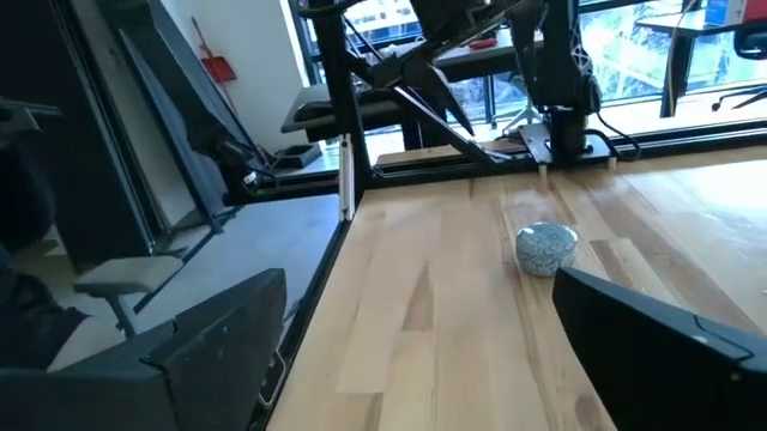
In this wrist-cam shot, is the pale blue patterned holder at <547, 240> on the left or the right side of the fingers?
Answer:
right
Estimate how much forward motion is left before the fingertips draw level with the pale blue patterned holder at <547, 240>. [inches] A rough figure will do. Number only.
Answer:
11
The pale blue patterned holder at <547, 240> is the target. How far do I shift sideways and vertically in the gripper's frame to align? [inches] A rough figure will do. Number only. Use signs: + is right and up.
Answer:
(6, -4)
